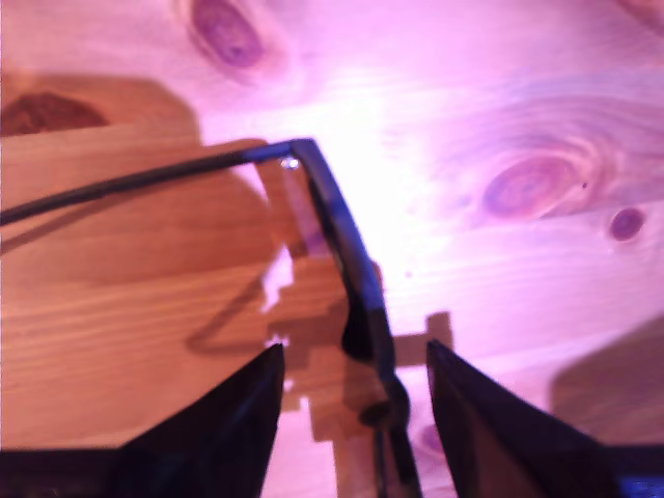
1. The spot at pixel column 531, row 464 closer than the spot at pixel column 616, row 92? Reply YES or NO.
YES.
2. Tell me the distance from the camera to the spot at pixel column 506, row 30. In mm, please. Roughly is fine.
About 151 millimeters.
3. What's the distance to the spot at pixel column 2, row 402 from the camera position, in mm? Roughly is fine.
About 142 millimeters.
